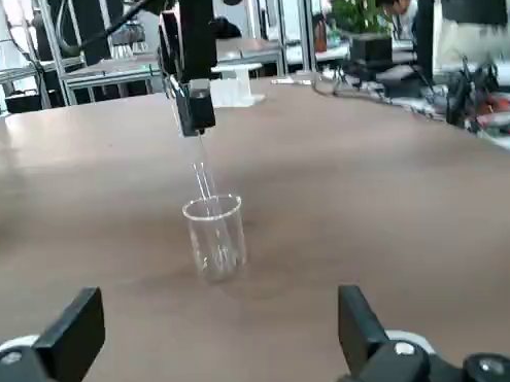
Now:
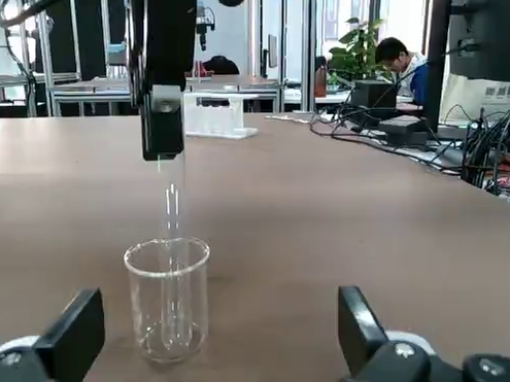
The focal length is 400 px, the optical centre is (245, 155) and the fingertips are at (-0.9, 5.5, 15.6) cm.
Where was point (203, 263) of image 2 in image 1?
[237, 209]
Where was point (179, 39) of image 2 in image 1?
[205, 45]
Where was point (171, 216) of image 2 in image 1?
[202, 182]
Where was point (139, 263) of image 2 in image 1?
[191, 215]
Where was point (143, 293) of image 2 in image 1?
[199, 234]
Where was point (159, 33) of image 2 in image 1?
[190, 43]
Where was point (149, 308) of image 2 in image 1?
[203, 246]
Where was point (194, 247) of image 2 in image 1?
[228, 200]
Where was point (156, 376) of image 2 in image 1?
[214, 287]
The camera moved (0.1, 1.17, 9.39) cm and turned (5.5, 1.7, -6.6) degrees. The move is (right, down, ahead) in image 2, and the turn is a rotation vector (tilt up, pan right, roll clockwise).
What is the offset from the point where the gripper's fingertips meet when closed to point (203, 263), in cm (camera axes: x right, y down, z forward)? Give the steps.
Same point in image 1: (237, 209)
Lens distortion: small, but there's too little parallax to triangulate reliably
Depth by eye ~ 22.7 cm
Right of the camera = (x - centre x) * depth / focal length = (203 - 245) * 22.7 / 400 = -2.4 cm
Down from the camera = (y - centre y) * depth / focal length = (263 - 155) * 22.7 / 400 = 6.1 cm
From the fingertips = (right, down, depth) - fingertips = (-2.4, 6.1, 22.7) - (-0.9, 5.5, 15.6) = (-1.5, 0.6, 7.1) cm
Between the fingers? no
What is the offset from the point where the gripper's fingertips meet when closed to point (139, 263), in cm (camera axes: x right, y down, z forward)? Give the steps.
Same point in image 1: (191, 215)
Lens distortion: small
With the camera's turn undone = (191, 215) rotated by (-5.5, -1.7, 6.6) degrees = (169, 248)
Disparity in x = 169 - 139 = 30 px
Pixels from centre = 169 - 245 = -76 px
Depth = (focal length * move right - pixels from centre * move ahead) / disparity = (400 * 0.1 - (-76) * 9.39) / 30 = (40 - (-713.64)) / 30 = 753.64 / 30 = 25.1 cm
Right of the camera = (x - centre x) * depth / focal length = (139 - 245) * 25.1 / 400 = -6.7 cm
Down from the camera = (y - centre y) * depth / focal length = (263 - 155) * 25.1 / 400 = 6.8 cm
From the fingertips = (right, down, depth) - fingertips = (-6.7, 6.8, 25.1) - (-0.9, 5.5, 15.6) = (-5.8, 1.3, 9.5) cm
Between the fingers? no
